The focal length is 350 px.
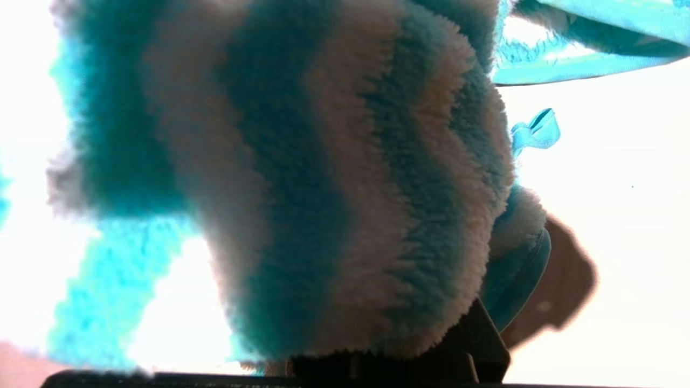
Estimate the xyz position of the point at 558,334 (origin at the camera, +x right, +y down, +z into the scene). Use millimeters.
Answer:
(99, 64, 164)

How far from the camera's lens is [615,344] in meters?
0.164

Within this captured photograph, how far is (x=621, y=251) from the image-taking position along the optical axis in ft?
0.525

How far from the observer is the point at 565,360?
6.48 inches

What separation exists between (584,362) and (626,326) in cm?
2.6

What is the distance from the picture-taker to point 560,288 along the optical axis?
163 mm

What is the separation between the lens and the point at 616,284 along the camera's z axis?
0.160 m

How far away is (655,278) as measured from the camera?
159 millimetres

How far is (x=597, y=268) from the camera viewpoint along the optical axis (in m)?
0.161

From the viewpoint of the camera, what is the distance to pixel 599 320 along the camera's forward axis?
6.41 inches

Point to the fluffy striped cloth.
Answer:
(323, 178)

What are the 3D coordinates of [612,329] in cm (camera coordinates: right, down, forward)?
(12.5, 6.1, 16.3)
